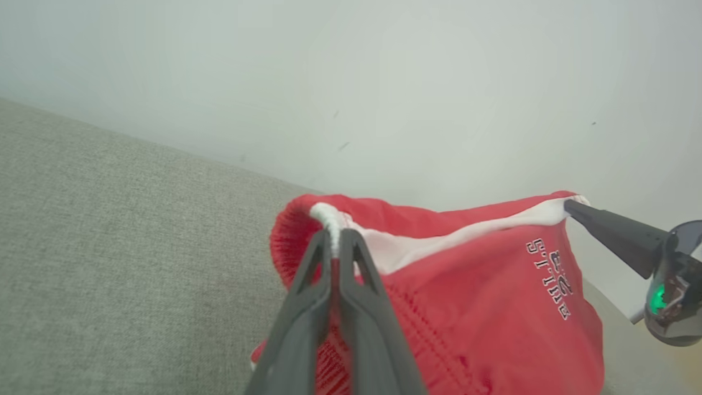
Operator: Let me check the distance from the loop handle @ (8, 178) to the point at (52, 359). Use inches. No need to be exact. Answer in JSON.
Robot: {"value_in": null}
